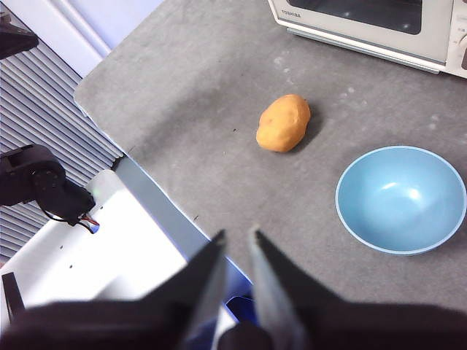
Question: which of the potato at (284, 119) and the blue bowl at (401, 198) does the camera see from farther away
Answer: The potato.

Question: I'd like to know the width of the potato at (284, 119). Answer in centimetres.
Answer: About 7 centimetres.

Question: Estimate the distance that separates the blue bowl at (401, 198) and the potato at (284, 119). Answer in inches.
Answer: About 7 inches.

